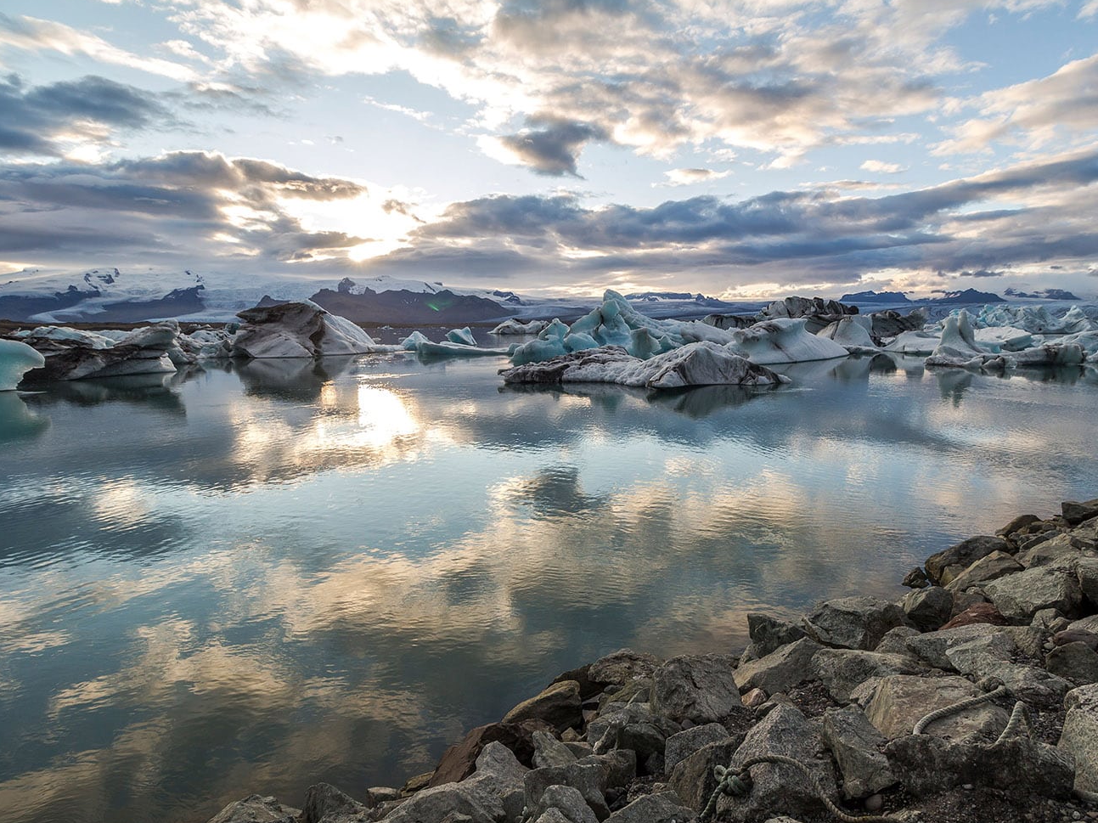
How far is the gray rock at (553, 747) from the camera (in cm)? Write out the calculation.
Opposite edges: (532, 759), (577, 759)
Real span: about 20.5 cm
Span in the image = 577 - 532 = 45 px
Focal length: about 630 px
Depth = focal length * real span / span in the image = 630 * 20.5 / 45 = 287.0 cm
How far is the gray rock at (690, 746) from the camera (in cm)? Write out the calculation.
Opposite edges: (664, 770), (729, 733)
Real span: about 31.9 cm
Span in the image = sqrt((729 - 664)^2 + (770 - 733)^2) = 75 px
Depth = focal length * real span / span in the image = 630 * 31.9 / 75 = 268.0 cm
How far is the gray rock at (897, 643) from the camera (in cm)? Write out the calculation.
Opposite edges: (875, 649), (913, 654)
Real span: about 21.7 cm
Span in the image = sqrt((913 - 875)^2 + (654 - 649)^2) = 38 px
Depth = focal length * real span / span in the image = 630 * 21.7 / 38 = 359.8 cm
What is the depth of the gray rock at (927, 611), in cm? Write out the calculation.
Opposite edges: (902, 606), (952, 606)
Real span: about 33.1 cm
Span in the image = 952 - 902 = 50 px
Depth = focal length * real span / span in the image = 630 * 33.1 / 50 = 417.1 cm
